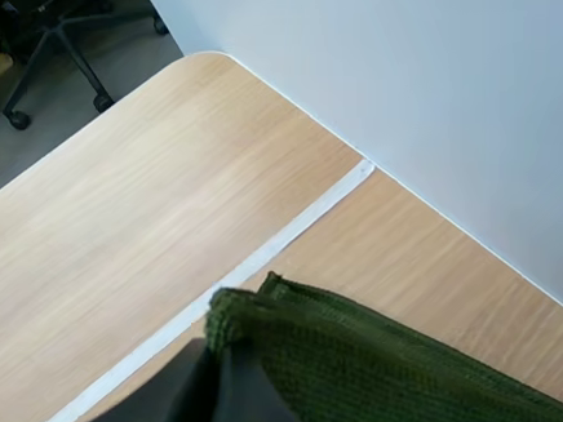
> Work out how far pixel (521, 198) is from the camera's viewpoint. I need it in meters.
0.200
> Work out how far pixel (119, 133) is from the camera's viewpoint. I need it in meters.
0.403
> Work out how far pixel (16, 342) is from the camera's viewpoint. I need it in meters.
0.318
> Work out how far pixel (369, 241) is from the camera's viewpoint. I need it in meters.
0.277
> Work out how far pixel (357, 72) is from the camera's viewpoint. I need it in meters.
0.245
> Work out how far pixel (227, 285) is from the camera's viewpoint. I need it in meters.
0.290
